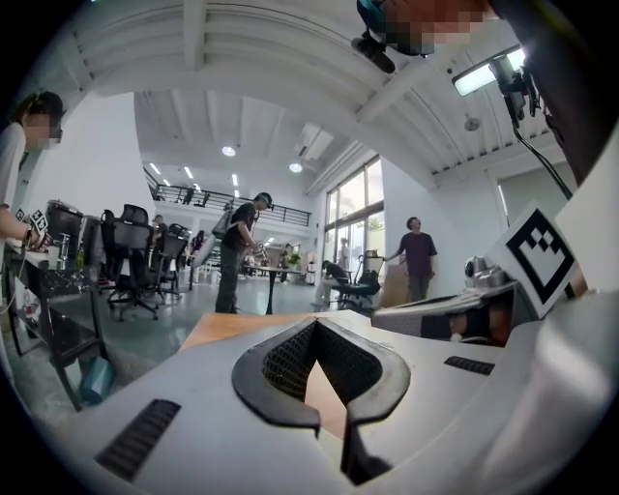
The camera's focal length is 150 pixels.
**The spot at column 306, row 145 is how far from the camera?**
around 14.7 ft

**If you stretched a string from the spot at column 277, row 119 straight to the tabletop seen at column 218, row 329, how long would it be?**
around 20.0 ft

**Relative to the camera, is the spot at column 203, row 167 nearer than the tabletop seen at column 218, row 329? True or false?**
false

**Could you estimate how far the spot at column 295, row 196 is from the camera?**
around 23.8 ft

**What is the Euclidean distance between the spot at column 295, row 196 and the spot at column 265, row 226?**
around 7.4 ft

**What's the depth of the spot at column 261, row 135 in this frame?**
around 15.9 ft

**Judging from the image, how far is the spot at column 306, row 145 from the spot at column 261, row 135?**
around 6.8 ft

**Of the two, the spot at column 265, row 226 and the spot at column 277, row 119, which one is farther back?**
the spot at column 265, row 226

